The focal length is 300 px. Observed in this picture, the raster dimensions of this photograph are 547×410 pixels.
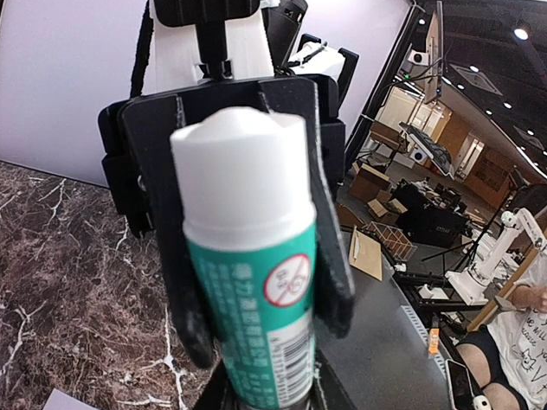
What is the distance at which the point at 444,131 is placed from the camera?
4862 mm

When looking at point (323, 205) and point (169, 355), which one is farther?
point (169, 355)

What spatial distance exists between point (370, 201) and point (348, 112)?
3187 millimetres

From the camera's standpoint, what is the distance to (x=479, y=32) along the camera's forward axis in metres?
3.167

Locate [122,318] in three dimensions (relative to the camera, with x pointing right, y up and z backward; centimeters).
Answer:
(-22.6, -17.1, -38.5)

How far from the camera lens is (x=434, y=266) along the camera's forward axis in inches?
119.22

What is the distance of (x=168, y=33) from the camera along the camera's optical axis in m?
0.098

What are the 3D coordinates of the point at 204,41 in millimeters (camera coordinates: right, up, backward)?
(-25, 60, -96)

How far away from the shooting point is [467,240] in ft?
11.815

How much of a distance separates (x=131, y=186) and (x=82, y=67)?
0.649 m

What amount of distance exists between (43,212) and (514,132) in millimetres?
6799

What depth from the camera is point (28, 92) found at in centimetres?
52.7

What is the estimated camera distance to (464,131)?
15.656 ft

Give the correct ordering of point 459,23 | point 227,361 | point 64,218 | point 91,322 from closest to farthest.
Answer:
point 227,361
point 91,322
point 64,218
point 459,23

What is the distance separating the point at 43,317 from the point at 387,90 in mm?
880

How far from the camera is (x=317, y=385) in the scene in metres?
0.069

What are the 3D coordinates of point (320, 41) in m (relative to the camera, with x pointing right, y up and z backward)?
(0.072, 0.244, -0.397)

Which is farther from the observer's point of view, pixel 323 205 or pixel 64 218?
pixel 64 218

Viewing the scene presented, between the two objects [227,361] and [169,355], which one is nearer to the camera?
[227,361]

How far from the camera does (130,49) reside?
55.2cm

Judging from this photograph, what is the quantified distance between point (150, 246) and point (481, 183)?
582.0 cm

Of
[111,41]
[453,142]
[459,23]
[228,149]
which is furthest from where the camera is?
[453,142]

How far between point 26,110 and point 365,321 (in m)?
0.971
